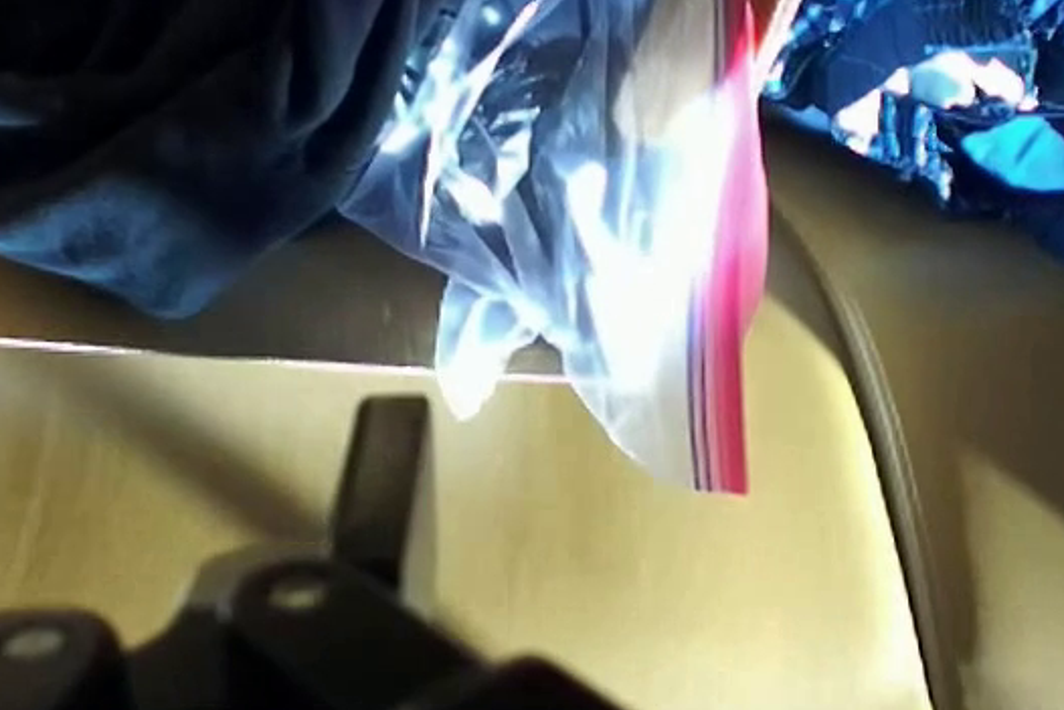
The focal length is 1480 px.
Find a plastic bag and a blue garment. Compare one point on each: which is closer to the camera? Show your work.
Plastic bag: pixel (561, 181), depth ~ 62.8 cm
Blue garment: pixel (965, 19), depth ~ 91.7 cm
Comparison: 62.8 < 91.7
Closer to the camera: plastic bag
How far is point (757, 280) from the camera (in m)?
0.568
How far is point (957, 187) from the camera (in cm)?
103.7
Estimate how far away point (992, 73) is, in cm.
95.9
